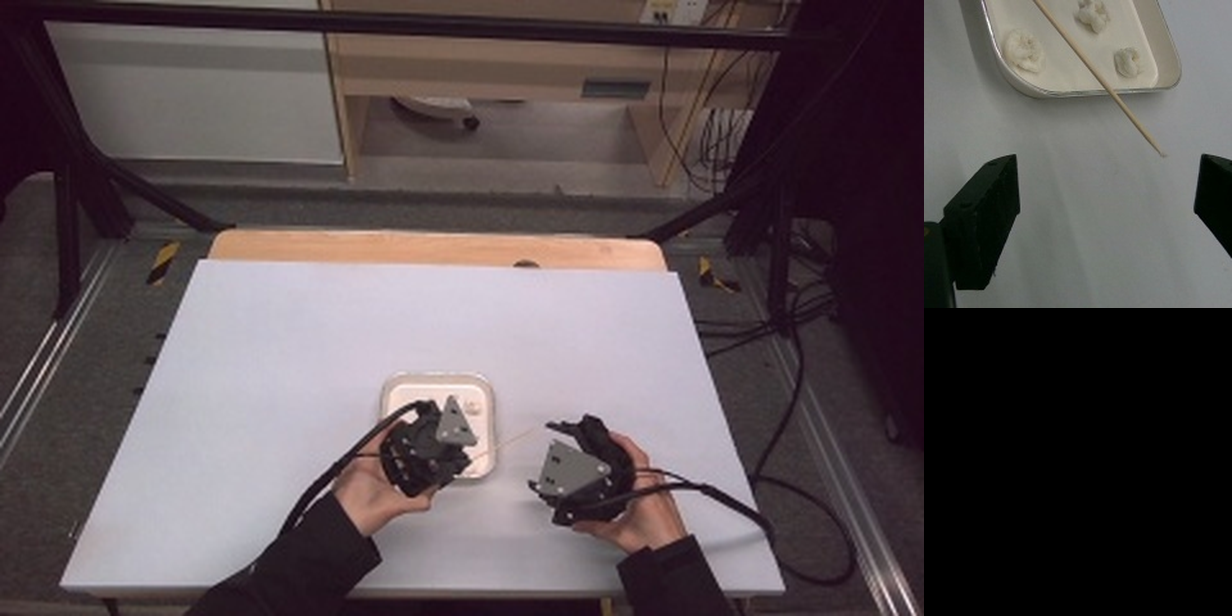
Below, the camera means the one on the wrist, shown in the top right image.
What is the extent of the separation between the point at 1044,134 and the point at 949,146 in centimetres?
5.0

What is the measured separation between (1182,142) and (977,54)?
162 mm

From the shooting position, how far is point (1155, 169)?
0.648 feet

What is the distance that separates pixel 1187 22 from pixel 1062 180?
0.234m

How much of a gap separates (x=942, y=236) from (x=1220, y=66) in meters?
0.319

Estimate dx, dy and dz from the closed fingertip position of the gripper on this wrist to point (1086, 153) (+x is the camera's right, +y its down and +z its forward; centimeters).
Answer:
(-0.6, -0.7, 5.8)

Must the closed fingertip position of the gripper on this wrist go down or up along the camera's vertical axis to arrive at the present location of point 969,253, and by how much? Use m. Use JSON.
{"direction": "down", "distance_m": 0.017}

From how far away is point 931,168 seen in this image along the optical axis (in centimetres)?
12.3

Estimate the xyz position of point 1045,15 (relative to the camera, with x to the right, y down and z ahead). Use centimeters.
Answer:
(-2.1, -9.0, 18.1)

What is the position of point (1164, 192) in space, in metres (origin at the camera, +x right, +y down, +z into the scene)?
(0.061, 0.027, 0.196)

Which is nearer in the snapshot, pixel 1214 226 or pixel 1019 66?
pixel 1214 226

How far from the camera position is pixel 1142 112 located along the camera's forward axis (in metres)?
0.208

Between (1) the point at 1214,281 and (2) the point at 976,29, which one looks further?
(1) the point at 1214,281

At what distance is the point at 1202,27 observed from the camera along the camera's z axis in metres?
0.298

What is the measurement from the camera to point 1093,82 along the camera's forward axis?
0.186m

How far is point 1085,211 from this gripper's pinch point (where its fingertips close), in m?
0.053

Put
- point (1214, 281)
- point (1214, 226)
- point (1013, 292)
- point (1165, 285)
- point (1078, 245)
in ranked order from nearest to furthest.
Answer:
point (1214, 226) < point (1013, 292) < point (1078, 245) < point (1165, 285) < point (1214, 281)

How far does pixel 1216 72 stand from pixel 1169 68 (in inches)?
3.82

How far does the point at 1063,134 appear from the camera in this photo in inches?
6.50

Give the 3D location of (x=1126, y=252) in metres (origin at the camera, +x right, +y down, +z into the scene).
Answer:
(0.028, 0.058, 0.164)

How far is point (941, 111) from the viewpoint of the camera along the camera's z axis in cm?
13.2

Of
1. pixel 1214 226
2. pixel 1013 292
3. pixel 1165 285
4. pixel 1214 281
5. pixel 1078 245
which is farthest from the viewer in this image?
pixel 1214 281

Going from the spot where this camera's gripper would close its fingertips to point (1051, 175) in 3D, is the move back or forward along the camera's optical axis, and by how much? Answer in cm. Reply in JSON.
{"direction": "forward", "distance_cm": 4.1}

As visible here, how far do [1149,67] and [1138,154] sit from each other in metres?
0.078

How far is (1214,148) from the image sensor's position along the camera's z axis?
0.245m

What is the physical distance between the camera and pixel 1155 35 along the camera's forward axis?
22.8 centimetres

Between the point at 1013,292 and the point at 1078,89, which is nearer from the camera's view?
the point at 1013,292
